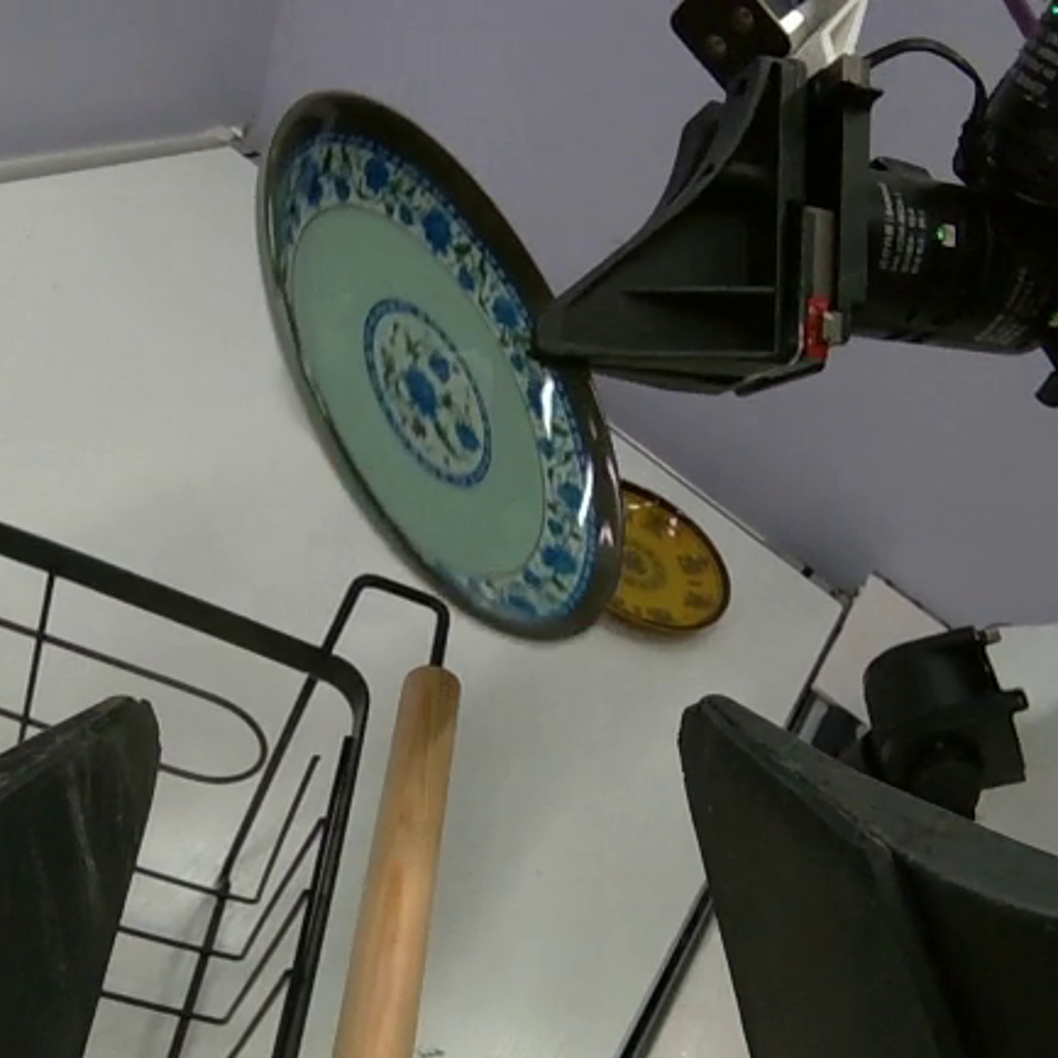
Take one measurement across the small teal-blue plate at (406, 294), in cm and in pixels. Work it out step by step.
True size ≈ 14.8 cm
Edge pixels: (298, 103), (580, 628)
Size in the image = sqrt((580 - 298)^2 + (628 - 103)^2) = 596 px
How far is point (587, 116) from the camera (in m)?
0.778
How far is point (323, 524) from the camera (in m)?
0.608
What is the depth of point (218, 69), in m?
0.872
